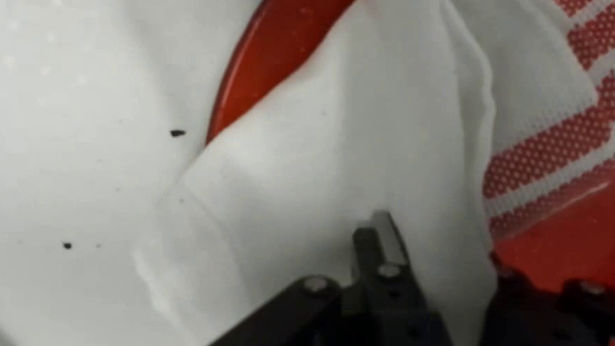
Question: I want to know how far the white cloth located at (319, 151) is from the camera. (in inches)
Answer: Depth: 6.3 inches.

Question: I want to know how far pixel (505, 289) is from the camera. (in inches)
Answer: Depth: 4.8 inches.

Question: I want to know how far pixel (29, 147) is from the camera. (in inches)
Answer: Depth: 7.4 inches.

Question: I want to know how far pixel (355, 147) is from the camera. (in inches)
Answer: Depth: 6.2 inches.

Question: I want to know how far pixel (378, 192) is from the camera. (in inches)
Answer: Depth: 6.2 inches.

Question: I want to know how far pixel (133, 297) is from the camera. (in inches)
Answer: Depth: 8.4 inches.

